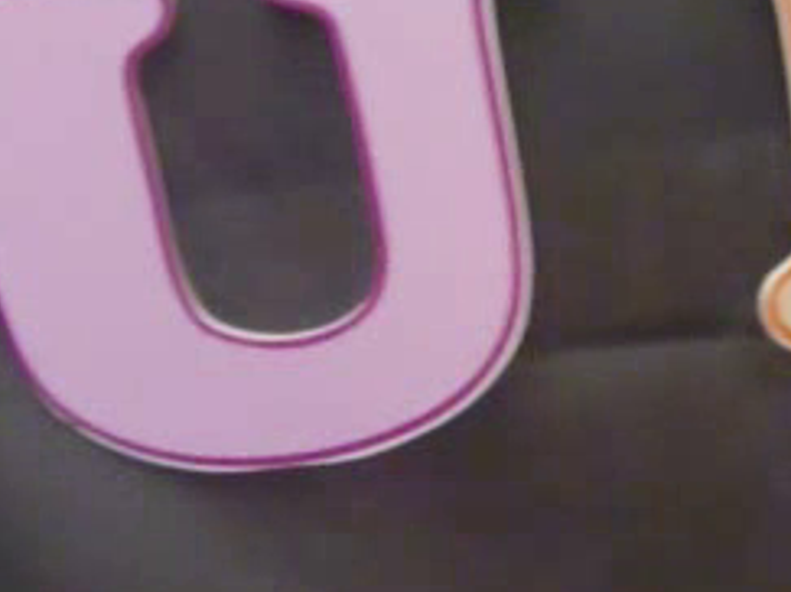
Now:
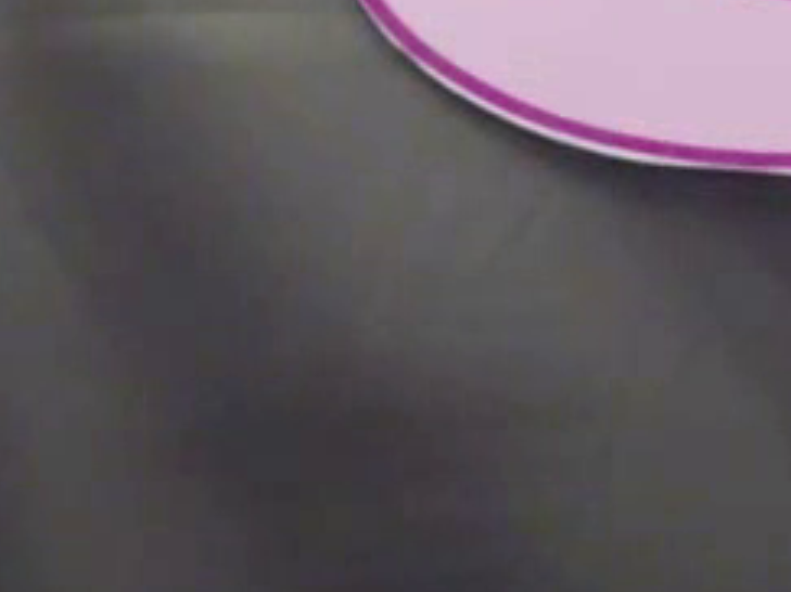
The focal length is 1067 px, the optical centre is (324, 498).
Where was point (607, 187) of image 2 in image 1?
[217, 489]
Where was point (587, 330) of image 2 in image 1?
[216, 577]
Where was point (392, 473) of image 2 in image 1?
out of view
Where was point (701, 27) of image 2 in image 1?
[237, 379]
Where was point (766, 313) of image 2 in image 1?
[331, 549]
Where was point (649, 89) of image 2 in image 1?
[218, 426]
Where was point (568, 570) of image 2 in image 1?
out of view
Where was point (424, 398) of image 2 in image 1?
out of view
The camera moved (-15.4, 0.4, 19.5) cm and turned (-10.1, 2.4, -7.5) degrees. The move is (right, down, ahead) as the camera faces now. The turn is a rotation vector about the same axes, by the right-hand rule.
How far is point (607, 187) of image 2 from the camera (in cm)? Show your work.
In image 1: (217, 489)
Lens distortion: too large to triangulate
Depth by eye ≈ 29.7 cm
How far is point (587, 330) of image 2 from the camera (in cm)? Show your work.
In image 1: (216, 577)
Lens distortion: too large to triangulate
Depth by eye ≈ 31.7 cm
